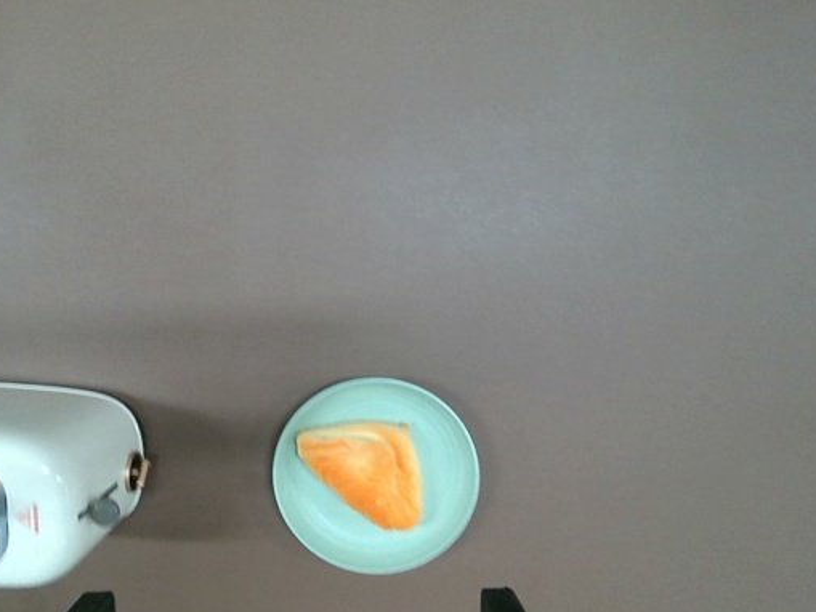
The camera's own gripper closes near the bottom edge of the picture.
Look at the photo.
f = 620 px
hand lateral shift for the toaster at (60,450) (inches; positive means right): -8.6
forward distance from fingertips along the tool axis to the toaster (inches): 13.0
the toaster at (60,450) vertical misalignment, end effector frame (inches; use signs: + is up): -2.0
